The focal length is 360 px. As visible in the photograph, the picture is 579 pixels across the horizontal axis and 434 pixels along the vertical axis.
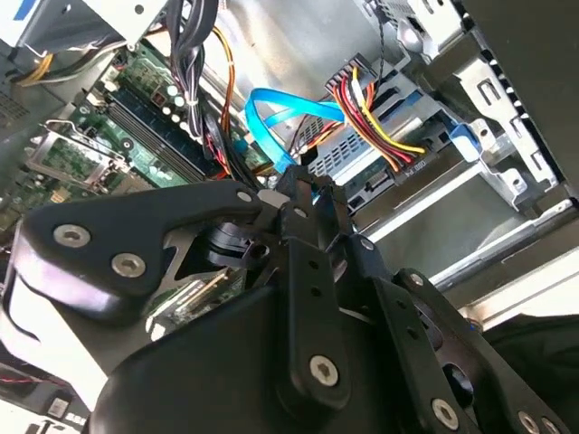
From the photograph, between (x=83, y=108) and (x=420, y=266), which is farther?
(x=83, y=108)

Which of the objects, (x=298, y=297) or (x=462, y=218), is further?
(x=462, y=218)

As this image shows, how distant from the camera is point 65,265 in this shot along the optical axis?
63mm

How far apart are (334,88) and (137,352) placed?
162mm

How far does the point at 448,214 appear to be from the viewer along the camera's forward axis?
0.260m

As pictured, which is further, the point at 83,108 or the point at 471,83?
the point at 83,108

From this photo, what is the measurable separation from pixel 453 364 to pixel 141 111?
0.278 meters

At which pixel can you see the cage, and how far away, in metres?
(493, 173), 0.182 metres

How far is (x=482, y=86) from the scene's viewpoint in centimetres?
14.7

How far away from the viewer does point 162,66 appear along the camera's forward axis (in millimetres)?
290

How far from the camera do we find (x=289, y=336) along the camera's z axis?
67mm

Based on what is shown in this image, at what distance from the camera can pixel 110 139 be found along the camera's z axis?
0.321 metres

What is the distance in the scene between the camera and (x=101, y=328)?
0.216ft

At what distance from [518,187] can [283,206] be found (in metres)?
0.138

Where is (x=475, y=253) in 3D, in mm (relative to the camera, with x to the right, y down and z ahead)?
(104, 21, 198)

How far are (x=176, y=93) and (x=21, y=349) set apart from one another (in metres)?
0.256

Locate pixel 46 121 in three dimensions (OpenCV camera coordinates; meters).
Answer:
(-0.195, -0.076, 0.287)

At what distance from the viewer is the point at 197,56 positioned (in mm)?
220
